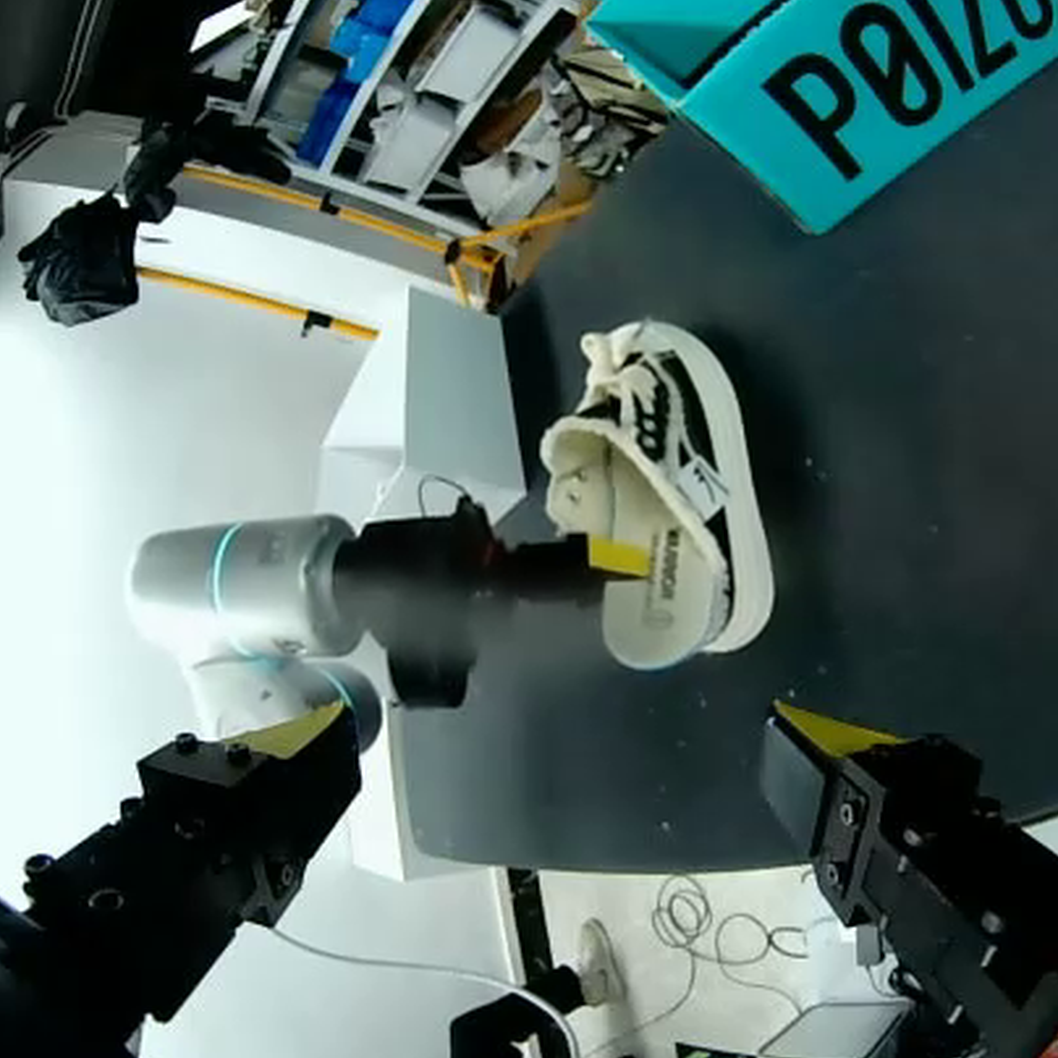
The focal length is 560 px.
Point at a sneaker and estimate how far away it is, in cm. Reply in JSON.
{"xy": [650, 470], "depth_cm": 31.3}
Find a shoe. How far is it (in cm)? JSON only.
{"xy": [598, 972], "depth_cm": 127.2}
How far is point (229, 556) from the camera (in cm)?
32.6
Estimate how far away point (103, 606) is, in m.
1.165
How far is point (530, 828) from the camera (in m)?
0.483
